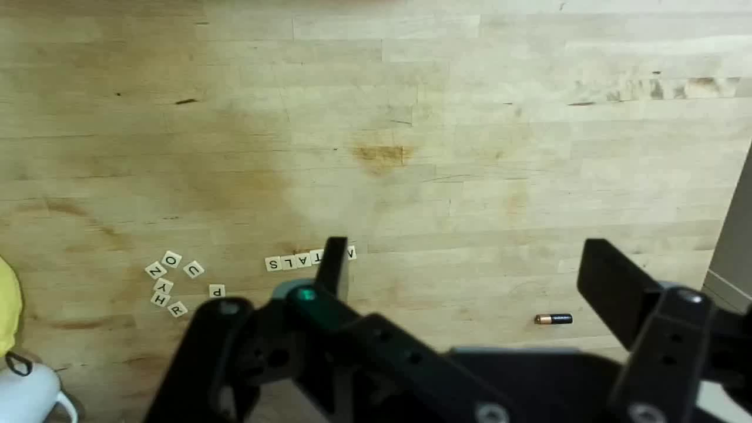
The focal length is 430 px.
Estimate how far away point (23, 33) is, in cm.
41.9
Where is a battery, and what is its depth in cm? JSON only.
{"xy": [553, 319], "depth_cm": 61.4}
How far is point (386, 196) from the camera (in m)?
0.524
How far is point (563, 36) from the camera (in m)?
0.466
